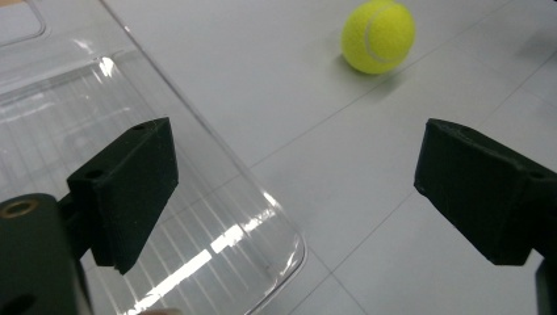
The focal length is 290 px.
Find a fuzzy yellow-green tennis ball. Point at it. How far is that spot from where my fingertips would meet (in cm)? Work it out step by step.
Where the fingertips would meet: at (291, 145), depth ≈ 10.8 cm
Fuzzy yellow-green tennis ball: at (380, 30), depth ≈ 24.3 cm
Ahead = object depth - fingertip depth = 24.3 - 10.8 = 13.5 cm
Right of the fingertips ≈ 8.2 cm
Down from the fingertips ≈ -10.4 cm
Straight-line distance = sqrt(ahead^2 + right^2 + down^2) = sqrt(13.5^2 + 8.2^2 + (-10.4)^2) = 18.9 cm
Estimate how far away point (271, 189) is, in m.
0.206
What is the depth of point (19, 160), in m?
0.193
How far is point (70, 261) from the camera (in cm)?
5.0
